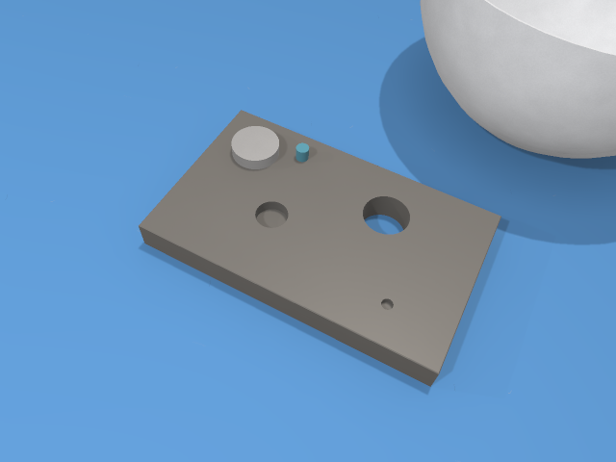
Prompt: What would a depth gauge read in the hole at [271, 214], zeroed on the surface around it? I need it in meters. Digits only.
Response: 0.008

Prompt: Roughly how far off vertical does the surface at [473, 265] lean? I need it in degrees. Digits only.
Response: 90

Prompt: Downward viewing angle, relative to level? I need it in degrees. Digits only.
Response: 55

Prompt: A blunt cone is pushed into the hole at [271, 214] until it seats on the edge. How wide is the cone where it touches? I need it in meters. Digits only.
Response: 0.020

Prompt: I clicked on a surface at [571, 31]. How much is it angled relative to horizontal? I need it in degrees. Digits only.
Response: 46

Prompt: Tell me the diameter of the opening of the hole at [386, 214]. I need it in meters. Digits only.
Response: 0.029

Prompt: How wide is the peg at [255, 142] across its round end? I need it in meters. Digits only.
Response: 0.031

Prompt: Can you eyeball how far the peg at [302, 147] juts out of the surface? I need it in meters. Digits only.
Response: 0.009

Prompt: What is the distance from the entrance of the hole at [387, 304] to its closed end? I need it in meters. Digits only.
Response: 0.004

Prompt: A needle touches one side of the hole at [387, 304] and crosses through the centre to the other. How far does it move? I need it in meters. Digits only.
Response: 0.007

